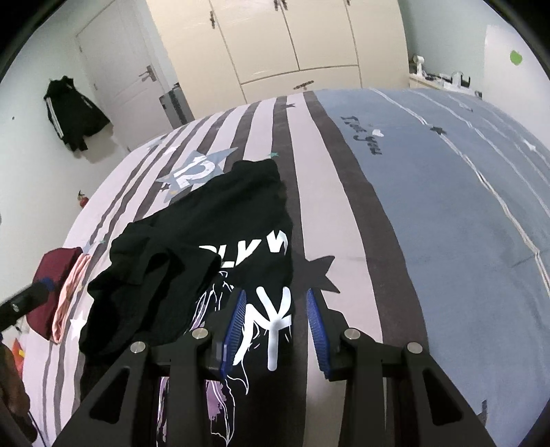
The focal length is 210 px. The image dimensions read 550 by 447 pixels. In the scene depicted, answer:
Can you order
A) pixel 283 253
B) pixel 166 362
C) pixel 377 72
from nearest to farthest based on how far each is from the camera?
1. pixel 166 362
2. pixel 283 253
3. pixel 377 72

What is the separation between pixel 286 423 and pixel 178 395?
12.6 centimetres

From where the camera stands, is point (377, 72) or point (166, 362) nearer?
point (166, 362)

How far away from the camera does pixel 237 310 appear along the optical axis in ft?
0.322

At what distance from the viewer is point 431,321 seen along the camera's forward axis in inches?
5.43

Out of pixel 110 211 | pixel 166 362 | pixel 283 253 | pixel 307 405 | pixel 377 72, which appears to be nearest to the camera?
pixel 166 362

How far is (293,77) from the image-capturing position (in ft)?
3.432

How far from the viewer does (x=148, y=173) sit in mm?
517

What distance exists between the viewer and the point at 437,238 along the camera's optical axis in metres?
0.185

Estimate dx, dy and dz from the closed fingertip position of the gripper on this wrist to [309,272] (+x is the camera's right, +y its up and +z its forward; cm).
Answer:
(3.1, 0.5, 7.5)

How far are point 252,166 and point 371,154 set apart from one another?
0.196 metres

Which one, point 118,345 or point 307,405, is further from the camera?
point 118,345

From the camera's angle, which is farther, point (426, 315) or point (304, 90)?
point (304, 90)

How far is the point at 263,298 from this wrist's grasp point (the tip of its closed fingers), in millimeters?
63

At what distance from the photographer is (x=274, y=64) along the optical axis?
3.205 feet

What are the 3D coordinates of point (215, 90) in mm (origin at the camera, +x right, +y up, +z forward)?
(-389, 964, 1095)

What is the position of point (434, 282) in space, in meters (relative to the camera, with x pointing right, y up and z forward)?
(0.150, -0.040, 0.158)

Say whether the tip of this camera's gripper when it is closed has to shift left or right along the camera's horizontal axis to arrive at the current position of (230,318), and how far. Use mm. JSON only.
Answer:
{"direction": "left", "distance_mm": 21}

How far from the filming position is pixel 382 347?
70 millimetres

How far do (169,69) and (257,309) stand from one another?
2.130 m

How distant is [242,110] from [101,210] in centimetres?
58.0

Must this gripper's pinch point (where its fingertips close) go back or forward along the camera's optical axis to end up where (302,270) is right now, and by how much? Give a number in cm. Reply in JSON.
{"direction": "forward", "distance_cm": 7.9}

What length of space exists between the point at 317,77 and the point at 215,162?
1.126 metres

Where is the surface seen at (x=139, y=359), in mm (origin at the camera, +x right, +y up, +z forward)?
(-49, -44, 57)

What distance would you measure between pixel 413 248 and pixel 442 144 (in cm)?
28.3

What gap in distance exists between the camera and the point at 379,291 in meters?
0.172

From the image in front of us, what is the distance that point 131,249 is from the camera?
243 millimetres
